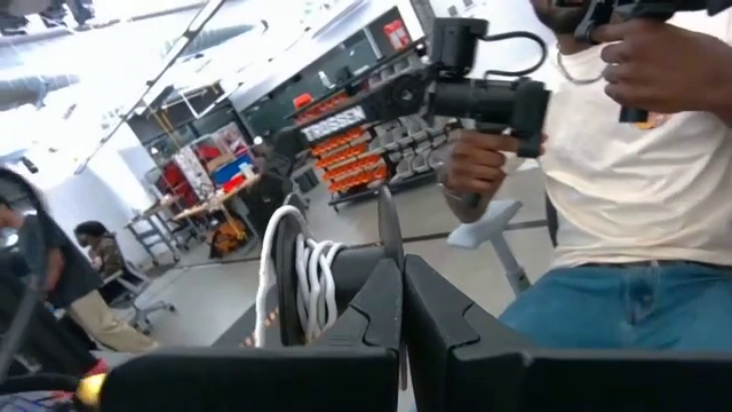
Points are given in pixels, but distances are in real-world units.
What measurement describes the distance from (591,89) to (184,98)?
19.191ft

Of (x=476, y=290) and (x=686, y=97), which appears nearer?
(x=686, y=97)

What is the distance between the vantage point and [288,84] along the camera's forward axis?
5.34 m

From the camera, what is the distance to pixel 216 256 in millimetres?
5007

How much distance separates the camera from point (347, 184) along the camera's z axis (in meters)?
4.24

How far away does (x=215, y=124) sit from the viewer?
5.60 metres

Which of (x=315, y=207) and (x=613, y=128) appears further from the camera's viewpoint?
(x=315, y=207)

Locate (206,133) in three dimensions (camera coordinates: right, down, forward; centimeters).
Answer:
(-244.9, -114.9, 556.3)

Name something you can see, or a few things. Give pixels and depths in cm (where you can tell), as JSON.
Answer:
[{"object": "cord", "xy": [300, 285]}, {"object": "person", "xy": [619, 172], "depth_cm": 68.4}]

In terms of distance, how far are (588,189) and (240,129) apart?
18.338 feet

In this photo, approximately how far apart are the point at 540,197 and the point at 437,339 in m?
2.59

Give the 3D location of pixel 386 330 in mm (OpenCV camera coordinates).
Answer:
(3, 20, 63)

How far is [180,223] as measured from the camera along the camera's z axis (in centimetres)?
564.4

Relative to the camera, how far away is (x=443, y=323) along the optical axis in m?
0.07

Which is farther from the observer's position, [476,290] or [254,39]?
[254,39]

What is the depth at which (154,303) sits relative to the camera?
13.527ft

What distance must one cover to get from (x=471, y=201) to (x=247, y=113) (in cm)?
572.8

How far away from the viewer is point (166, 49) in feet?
14.49
